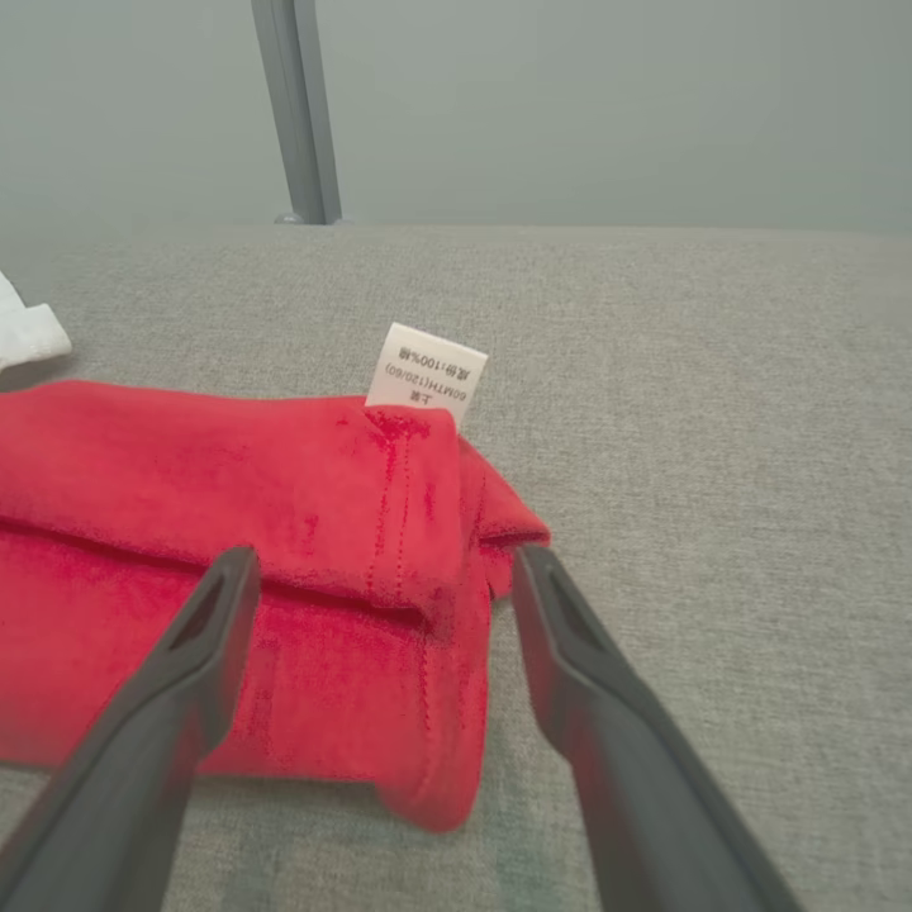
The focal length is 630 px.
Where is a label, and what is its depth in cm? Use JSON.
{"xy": [426, 367], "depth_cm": 15.6}
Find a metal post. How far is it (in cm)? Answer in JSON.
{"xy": [295, 115], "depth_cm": 59.4}
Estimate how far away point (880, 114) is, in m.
0.459
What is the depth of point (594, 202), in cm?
56.8
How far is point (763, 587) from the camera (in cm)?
16.7
